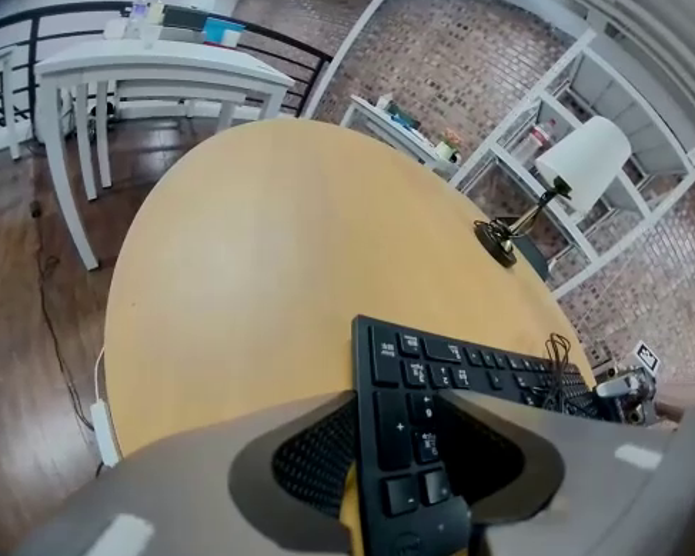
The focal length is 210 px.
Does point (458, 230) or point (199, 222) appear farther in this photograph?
point (458, 230)

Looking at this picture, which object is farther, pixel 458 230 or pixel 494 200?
pixel 494 200

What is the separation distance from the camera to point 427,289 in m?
0.213

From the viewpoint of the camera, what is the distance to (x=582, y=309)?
114.3cm

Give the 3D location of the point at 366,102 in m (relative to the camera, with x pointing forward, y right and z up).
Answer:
(1.277, 0.079, 1.234)

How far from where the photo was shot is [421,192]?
429 millimetres

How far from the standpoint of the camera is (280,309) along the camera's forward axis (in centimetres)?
13.0

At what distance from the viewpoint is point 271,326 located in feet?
0.399

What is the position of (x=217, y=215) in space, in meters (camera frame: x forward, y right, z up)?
(0.152, -0.098, 0.046)

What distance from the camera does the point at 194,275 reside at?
0.386 feet

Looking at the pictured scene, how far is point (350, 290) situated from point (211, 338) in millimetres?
98

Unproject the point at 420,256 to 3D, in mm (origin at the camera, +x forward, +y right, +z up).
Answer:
(248, 87, 27)

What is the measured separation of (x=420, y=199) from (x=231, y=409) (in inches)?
16.51

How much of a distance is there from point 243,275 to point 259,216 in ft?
0.196

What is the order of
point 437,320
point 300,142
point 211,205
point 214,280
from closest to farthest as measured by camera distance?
1. point 214,280
2. point 211,205
3. point 437,320
4. point 300,142

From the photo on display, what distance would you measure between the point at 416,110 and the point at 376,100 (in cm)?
49.3

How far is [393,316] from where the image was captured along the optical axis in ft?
0.550

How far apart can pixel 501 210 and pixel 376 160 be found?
5.374 ft

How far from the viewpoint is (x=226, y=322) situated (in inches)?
4.37

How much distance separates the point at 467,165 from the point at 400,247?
3.958 ft

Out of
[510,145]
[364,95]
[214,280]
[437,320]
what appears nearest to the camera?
[214,280]

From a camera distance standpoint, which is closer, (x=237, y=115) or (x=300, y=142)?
(x=300, y=142)

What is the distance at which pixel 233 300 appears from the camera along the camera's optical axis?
120 mm
